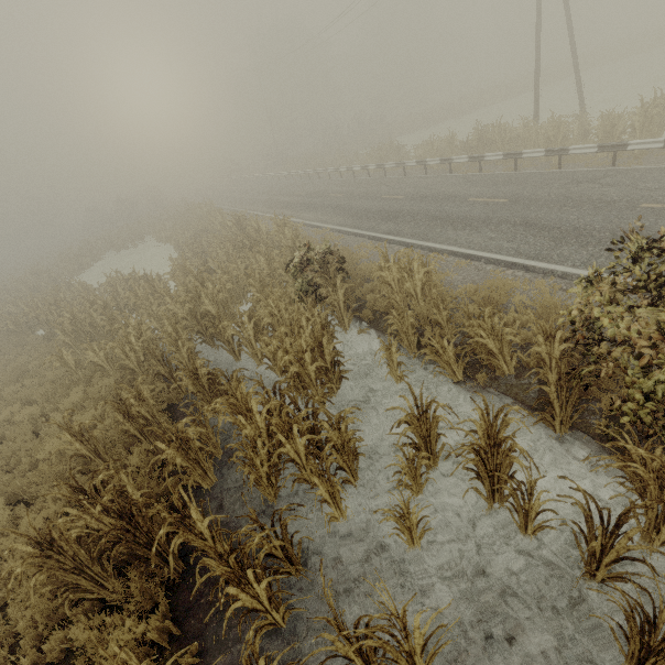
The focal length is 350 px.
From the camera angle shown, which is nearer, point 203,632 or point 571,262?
point 203,632

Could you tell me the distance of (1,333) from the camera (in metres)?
18.5

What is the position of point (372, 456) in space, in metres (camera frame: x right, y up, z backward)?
(0.71, -2.19, -6.16)

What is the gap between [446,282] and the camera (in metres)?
9.82

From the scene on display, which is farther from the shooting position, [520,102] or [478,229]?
[520,102]

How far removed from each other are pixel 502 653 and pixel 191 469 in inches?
195

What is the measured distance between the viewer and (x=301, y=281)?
9788 mm

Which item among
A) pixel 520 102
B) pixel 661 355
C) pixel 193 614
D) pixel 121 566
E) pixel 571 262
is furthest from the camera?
pixel 520 102

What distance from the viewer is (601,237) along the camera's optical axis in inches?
348

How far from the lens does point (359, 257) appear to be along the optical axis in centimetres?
1323

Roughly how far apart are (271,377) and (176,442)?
3314 millimetres

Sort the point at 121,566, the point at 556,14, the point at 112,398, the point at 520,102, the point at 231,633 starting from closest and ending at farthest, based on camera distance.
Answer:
1. the point at 231,633
2. the point at 121,566
3. the point at 112,398
4. the point at 520,102
5. the point at 556,14

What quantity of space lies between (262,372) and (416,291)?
14.7 feet

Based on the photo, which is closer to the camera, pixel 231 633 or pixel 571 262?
pixel 231 633

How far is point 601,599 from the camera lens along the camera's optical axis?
376 cm

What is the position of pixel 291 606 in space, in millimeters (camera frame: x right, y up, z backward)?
(-540, -3586, -4540)

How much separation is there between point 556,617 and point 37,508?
9015mm

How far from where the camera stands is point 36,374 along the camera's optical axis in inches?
493
